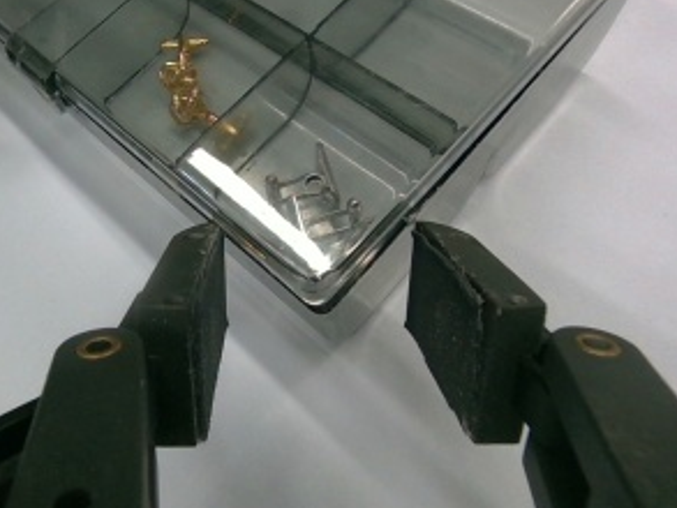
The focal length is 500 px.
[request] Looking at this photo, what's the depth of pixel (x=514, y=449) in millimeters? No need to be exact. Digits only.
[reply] 124
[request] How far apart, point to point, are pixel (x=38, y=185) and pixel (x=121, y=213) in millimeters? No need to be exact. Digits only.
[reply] 35
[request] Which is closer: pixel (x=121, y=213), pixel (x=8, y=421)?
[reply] pixel (x=8, y=421)
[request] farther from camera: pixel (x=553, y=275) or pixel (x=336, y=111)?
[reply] pixel (x=336, y=111)
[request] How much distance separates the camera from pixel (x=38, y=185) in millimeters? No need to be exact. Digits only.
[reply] 163
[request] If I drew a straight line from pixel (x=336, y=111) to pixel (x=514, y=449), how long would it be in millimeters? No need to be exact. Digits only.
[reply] 109
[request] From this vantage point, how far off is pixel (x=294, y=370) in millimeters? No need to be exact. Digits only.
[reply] 135
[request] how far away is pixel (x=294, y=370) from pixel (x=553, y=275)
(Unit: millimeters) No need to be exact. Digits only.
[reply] 74
